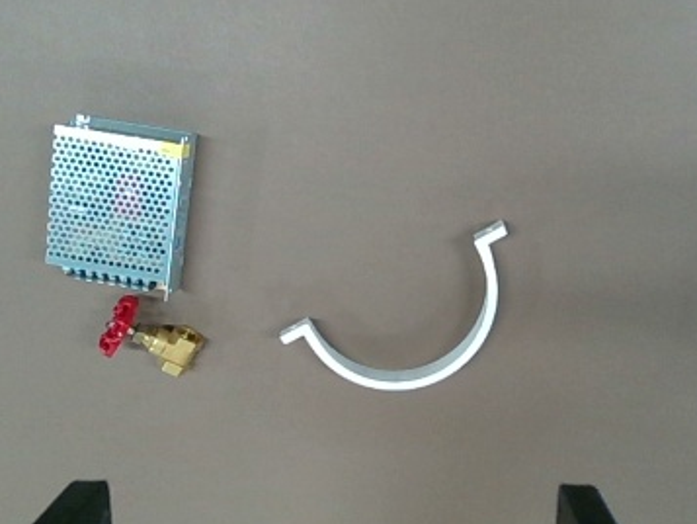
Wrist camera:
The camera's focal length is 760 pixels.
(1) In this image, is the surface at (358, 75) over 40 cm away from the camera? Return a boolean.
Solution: True
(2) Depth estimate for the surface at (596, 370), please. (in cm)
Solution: 62.0 cm
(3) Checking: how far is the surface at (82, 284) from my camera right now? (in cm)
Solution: 64.0 cm
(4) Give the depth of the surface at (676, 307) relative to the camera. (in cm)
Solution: 60.3 cm
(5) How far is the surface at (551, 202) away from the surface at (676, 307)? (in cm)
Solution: 13.6 cm
